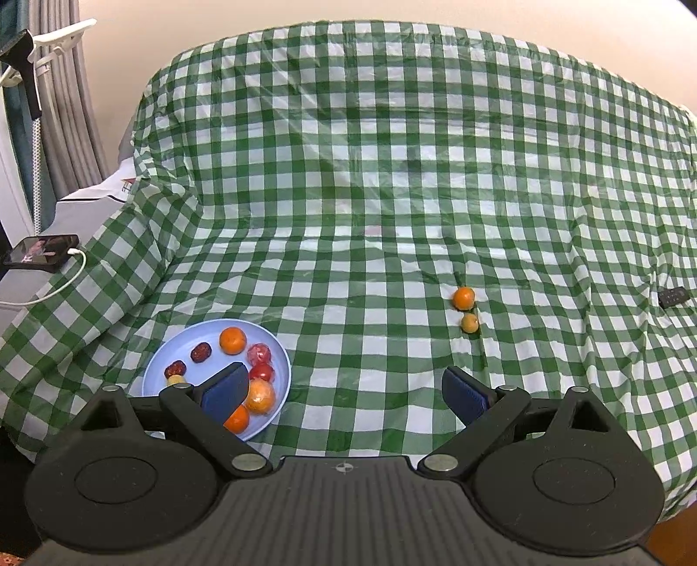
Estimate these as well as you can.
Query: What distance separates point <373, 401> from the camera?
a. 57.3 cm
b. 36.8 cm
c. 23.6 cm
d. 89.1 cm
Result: b
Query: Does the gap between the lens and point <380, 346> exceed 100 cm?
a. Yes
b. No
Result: b
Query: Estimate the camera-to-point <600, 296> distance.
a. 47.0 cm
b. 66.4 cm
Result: a
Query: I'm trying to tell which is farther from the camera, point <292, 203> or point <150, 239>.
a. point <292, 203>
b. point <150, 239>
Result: a
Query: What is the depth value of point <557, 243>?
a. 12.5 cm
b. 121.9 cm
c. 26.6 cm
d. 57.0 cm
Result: d
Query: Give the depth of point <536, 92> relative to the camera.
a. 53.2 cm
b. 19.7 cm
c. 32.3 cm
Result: a
